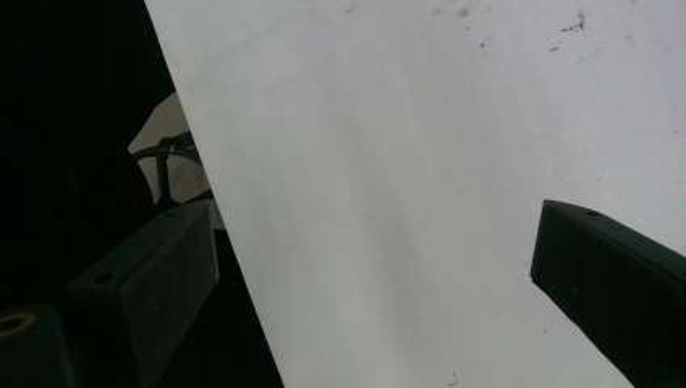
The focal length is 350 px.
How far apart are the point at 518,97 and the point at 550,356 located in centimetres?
15.5

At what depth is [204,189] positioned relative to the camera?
84.8 cm

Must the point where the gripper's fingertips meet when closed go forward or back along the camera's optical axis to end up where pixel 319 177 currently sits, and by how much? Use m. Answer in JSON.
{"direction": "forward", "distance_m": 0.105}

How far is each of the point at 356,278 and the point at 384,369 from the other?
0.058 metres

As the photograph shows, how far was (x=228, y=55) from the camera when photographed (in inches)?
8.75

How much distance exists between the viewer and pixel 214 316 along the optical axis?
333mm

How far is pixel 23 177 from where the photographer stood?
0.305 metres

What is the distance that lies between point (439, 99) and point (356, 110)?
5.0 cm

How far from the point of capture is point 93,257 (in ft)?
1.062

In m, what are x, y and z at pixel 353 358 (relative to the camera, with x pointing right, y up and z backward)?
(0.007, -0.102, -0.217)

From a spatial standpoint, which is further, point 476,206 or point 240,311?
point 240,311

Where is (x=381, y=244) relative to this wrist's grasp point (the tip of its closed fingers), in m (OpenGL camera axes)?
(0.014, -0.025, -0.102)

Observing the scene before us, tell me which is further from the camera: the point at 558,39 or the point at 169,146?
the point at 169,146

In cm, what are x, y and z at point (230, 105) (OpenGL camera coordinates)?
(-7.1, 5.6, -22.2)

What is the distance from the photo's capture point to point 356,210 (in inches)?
8.50

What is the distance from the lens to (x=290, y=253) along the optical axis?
0.720ft

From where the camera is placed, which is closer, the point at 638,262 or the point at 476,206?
the point at 638,262

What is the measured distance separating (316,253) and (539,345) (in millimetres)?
144

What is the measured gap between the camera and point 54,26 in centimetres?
34.1

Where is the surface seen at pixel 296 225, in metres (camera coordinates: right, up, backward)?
(-0.029, -0.020, -0.219)

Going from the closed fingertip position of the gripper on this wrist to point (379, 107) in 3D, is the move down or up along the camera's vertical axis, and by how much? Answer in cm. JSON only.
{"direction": "up", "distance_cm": 5.9}

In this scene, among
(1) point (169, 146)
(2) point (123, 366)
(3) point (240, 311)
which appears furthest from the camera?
(1) point (169, 146)

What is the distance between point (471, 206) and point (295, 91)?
0.128 metres

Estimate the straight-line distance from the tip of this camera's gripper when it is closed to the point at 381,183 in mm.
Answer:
104

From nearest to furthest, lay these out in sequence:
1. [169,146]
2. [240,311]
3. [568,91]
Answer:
1. [568,91]
2. [240,311]
3. [169,146]

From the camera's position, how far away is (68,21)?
347 millimetres

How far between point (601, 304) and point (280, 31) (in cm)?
21.3
